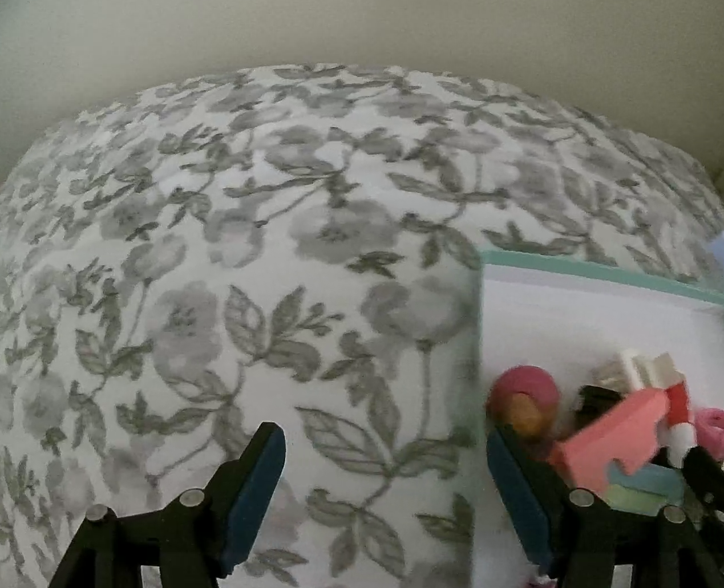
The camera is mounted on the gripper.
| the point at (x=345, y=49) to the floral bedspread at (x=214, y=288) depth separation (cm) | 16.0 |
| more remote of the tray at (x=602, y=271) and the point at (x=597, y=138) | point at (x=597, y=138) |
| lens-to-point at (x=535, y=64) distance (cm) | 34.7 |
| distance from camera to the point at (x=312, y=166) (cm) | 27.9 |
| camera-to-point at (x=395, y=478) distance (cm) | 16.7 |
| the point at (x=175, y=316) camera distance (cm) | 22.0 |
